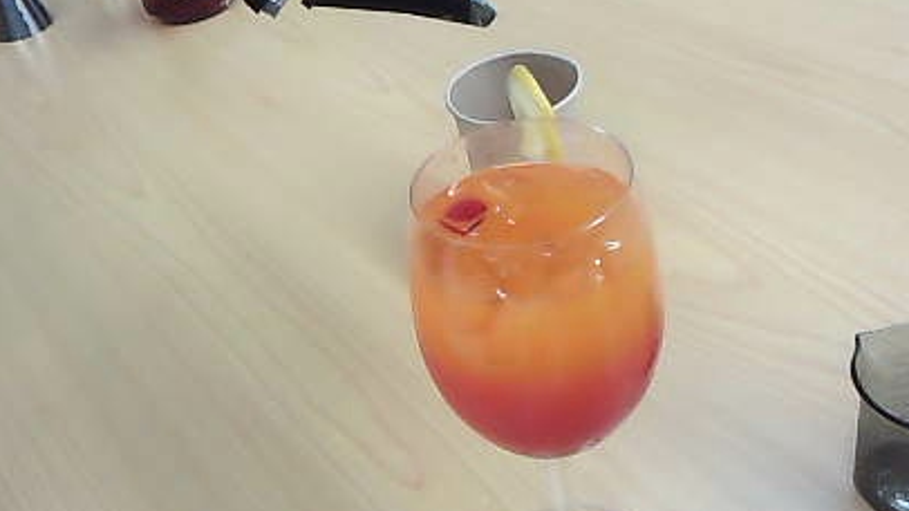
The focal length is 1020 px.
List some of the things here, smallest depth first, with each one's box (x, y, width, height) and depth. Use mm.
1. lemon slice: [506, 65, 58, 96]; 499 mm
2. white cup: [446, 52, 136, 82]; 568 mm

